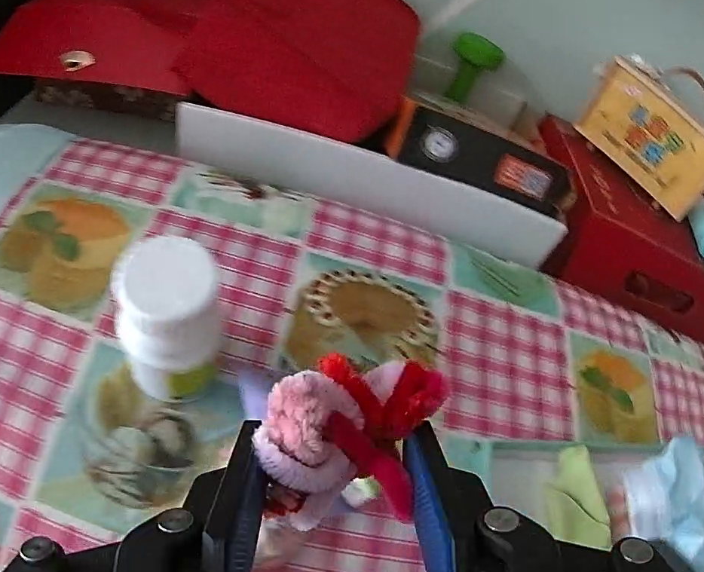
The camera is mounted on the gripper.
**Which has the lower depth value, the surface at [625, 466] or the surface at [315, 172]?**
The surface at [625, 466]

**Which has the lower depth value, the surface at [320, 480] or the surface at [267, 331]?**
The surface at [320, 480]

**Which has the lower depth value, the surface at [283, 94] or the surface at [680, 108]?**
The surface at [283, 94]

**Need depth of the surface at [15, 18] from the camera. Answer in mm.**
398mm

